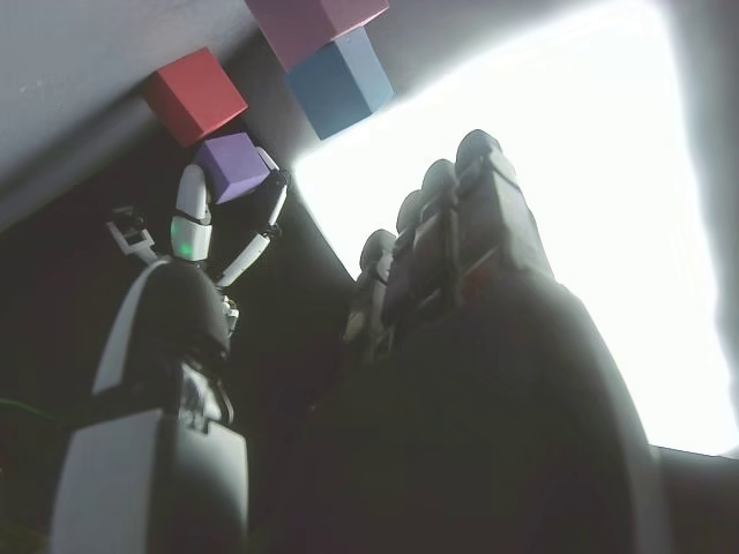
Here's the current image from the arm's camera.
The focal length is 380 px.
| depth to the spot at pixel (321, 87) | 28 cm |
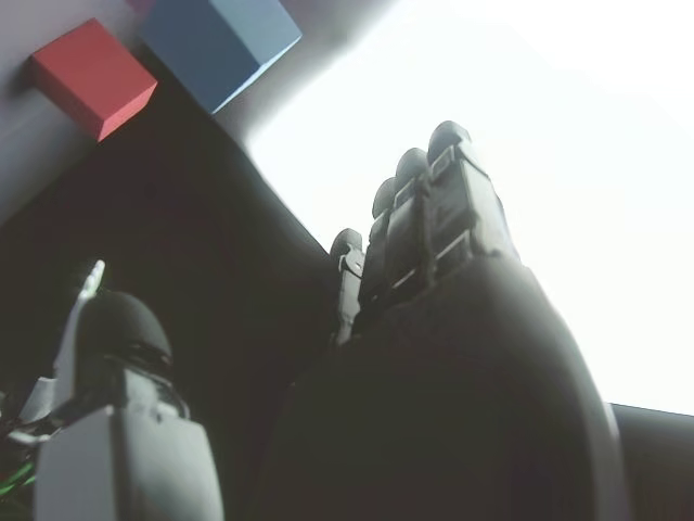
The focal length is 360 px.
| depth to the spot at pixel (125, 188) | 68 cm |
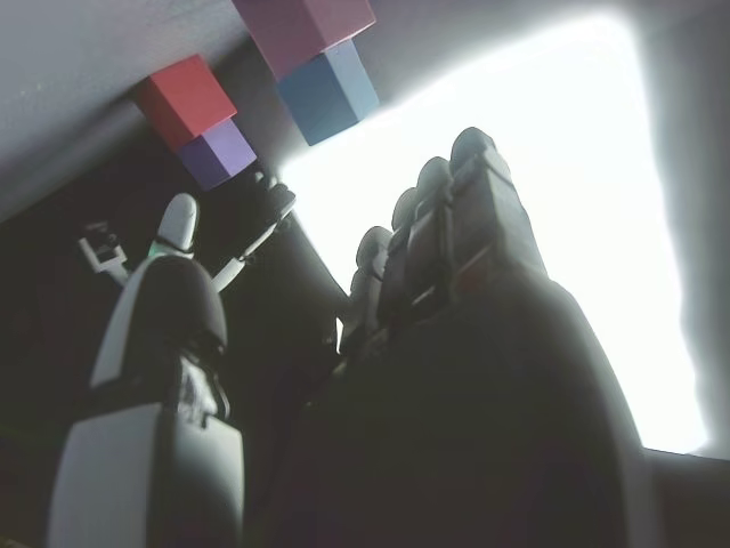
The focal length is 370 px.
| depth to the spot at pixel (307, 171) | 64 cm |
